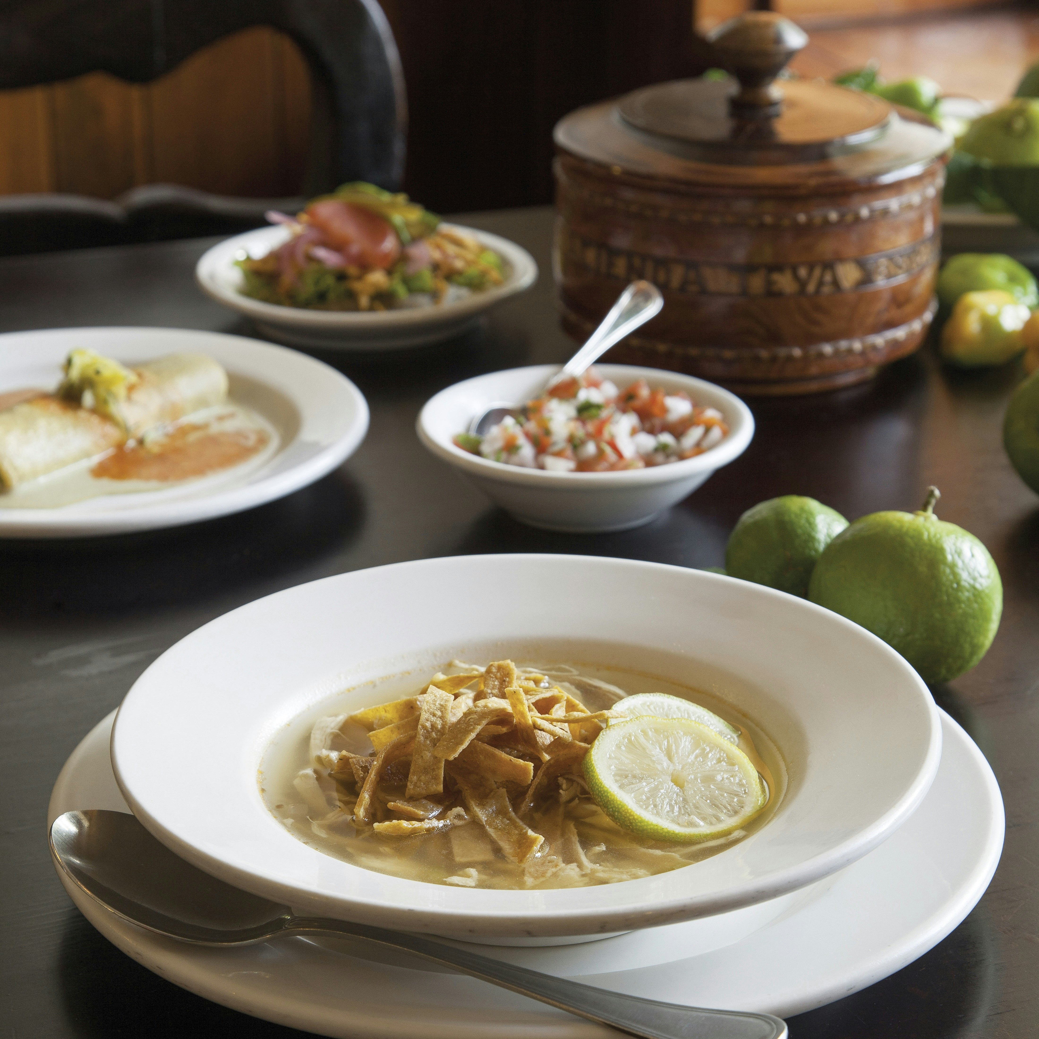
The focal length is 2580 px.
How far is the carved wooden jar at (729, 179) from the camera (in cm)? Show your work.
Edge pixels: (556, 202), (941, 202)
Physical size ≈ 18.2 cm
Size in pixels = 941 - 556 = 385 px
Distance from the camera = focal length × physical size / size in pixels = 2580 × 18.2 / 385 = 122.0 cm
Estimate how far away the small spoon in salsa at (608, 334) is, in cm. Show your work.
Edge pixels: (480, 436), (655, 286)
Physical size ≈ 10.8 cm
Size in pixels = √((655 - 480)² + (436 - 286)²) = 230 px
Distance from the camera = focal length × physical size / size in pixels = 2580 × 10.8 / 230 = 121.1 cm
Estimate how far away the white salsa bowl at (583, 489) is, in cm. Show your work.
Edge pixels: (418, 434), (753, 434)
Physical size ≈ 14.3 cm
Size in pixels = 753 - 418 = 335 px
Distance from the camera = focal length × physical size / size in pixels = 2580 × 14.3 / 335 = 110.1 cm
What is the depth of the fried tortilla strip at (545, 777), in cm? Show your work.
Edge pixels: (572, 741), (522, 817)
Physical size ≈ 3.3 cm
Size in pixels = √((572 - 522)² + (817 - 741)²) = 91 px
Distance from the camera = focal length × physical size / size in pixels = 2580 × 3.3 / 91 = 93.6 cm
